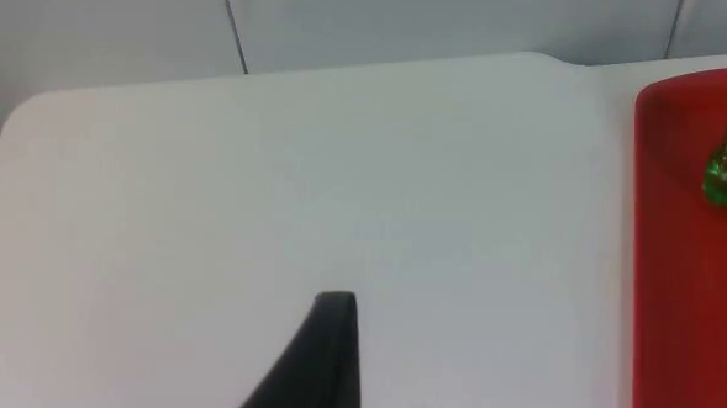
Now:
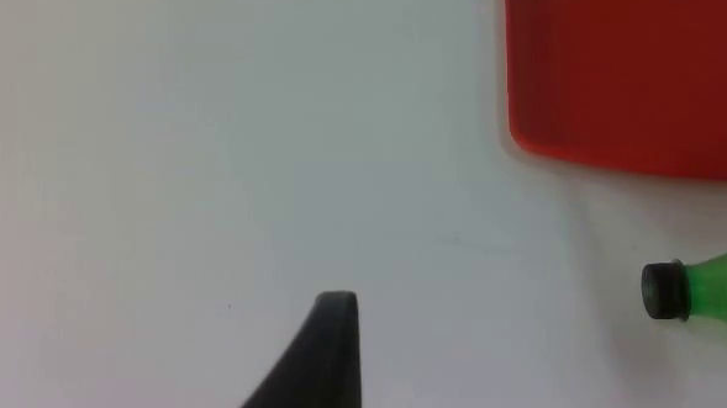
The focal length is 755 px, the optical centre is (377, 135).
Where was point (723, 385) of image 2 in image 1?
out of view
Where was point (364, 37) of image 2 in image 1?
[467, 290]
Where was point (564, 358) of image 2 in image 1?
out of view
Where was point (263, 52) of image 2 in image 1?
[355, 293]
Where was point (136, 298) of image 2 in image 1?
out of view
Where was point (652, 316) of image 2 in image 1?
out of view
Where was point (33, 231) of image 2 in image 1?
out of view
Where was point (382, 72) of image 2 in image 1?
[483, 342]
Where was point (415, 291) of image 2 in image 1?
out of view
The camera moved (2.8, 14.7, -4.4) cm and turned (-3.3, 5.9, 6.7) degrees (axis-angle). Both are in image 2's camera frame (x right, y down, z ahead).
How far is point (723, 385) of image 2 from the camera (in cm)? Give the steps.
Match in image 1: out of view, so can't triangulate
Depth ≈ 39.6 cm
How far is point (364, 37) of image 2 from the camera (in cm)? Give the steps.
Match in image 1: (467, 290)
Lens distortion: small
With the camera's turn undone = (467, 290) rotated by (3.3, -5.9, -6.7) degrees = (403, 237)
Shift in y = 237 - 37 = 200 px
Pixels from centre = 237 - 135 = 102 px
Depth = (focal length * move down - pixels from centre * move ahead) / shift = (755 * 14.7 - 102 * (-4.4)) / 200 = (11098.5 - (-448.8)) / 200 = 11547.3 / 200 = 57.7 cm
